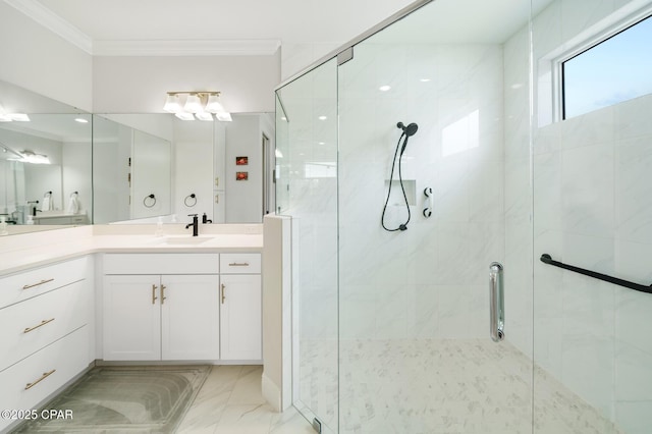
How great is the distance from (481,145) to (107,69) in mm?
3060

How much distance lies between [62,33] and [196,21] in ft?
3.42

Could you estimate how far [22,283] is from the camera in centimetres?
163

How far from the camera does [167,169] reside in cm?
266

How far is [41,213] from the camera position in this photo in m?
2.21

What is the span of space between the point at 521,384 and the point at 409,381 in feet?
1.41

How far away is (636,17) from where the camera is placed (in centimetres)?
102

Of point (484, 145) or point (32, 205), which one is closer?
point (484, 145)

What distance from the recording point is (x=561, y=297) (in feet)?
3.65

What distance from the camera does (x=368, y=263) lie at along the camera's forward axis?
4.95ft

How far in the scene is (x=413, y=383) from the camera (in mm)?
1343

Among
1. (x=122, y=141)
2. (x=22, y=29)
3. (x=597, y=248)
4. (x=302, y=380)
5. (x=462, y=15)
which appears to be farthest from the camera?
(x=122, y=141)

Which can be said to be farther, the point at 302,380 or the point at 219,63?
the point at 219,63

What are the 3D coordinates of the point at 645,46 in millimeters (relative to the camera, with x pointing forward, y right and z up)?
(1004, 1038, 555)

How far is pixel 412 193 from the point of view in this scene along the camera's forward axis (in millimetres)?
1352

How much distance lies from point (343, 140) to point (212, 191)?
1560 millimetres

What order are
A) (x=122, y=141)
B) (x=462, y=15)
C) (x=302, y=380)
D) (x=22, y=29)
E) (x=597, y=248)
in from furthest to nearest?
(x=122, y=141) > (x=22, y=29) > (x=302, y=380) > (x=462, y=15) > (x=597, y=248)

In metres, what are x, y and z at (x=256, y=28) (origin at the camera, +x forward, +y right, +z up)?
(2.44, -0.55, 1.49)

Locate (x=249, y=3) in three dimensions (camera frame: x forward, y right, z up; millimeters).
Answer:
(2121, -528, 1466)

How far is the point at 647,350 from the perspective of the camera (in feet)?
3.40

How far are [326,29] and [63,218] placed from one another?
8.34ft

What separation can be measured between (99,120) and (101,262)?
1.30 metres

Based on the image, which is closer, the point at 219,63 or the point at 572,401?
the point at 572,401
